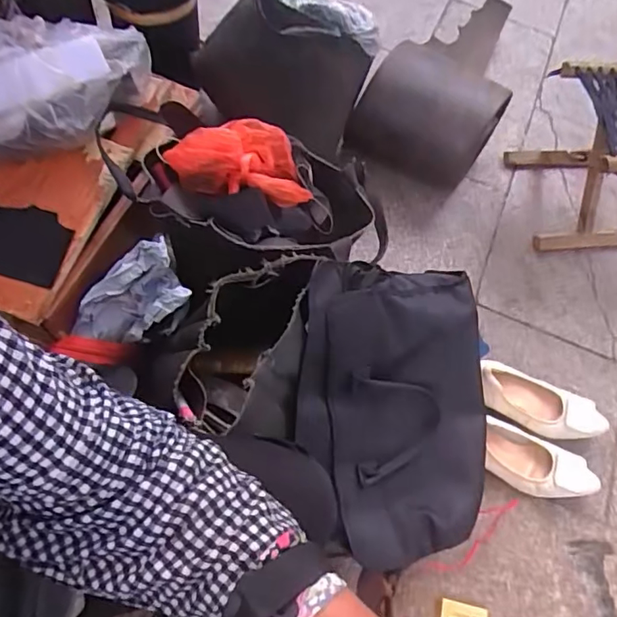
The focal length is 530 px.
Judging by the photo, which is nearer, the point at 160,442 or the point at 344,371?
the point at 160,442

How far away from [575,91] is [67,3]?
104.3cm

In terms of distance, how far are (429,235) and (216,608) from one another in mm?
846

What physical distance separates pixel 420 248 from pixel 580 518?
517 mm

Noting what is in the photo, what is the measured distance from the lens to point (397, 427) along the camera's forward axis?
70.3cm

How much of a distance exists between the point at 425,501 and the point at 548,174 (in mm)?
758

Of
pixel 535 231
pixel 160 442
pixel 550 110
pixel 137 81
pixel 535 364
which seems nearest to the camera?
pixel 160 442

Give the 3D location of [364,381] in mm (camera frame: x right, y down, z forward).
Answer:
(73, 96, 688)

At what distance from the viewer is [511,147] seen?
3.769 feet

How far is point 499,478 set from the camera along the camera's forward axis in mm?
790

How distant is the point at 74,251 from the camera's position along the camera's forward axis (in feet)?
2.424

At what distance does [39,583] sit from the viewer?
352 millimetres

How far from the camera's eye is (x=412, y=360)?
0.719m

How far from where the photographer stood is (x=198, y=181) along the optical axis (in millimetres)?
745

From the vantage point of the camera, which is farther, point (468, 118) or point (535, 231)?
point (535, 231)

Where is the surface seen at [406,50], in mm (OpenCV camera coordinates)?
(183, -482, 986)

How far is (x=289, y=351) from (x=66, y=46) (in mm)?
519

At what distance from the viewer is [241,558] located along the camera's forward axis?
0.279m

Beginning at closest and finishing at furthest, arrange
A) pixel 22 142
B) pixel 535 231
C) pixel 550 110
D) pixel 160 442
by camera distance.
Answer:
1. pixel 160 442
2. pixel 22 142
3. pixel 535 231
4. pixel 550 110

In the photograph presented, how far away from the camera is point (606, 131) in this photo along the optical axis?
0.844 meters

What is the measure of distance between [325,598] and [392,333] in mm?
460

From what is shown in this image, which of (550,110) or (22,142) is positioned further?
(550,110)

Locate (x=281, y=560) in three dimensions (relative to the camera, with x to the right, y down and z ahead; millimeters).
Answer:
(-14, 134, 280)
